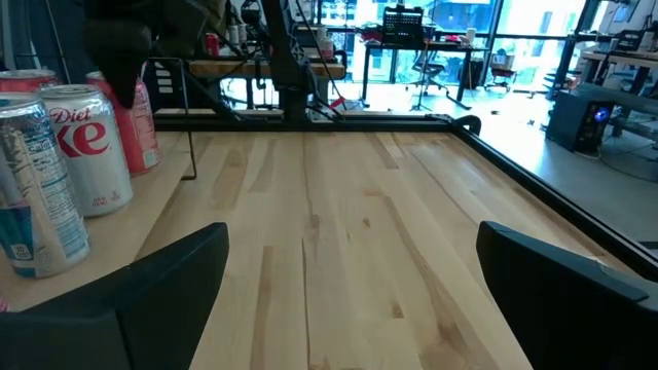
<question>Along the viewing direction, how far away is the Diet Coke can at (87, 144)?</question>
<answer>It's 29.9 centimetres away.</answer>
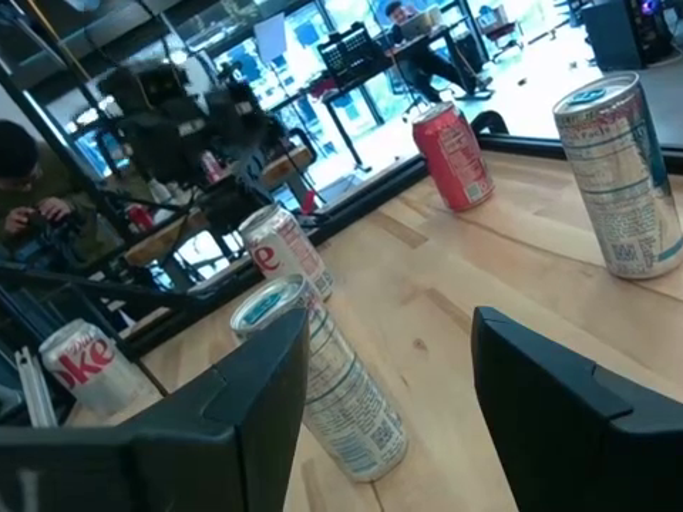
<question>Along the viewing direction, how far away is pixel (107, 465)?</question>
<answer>It's 3.6 centimetres away.</answer>
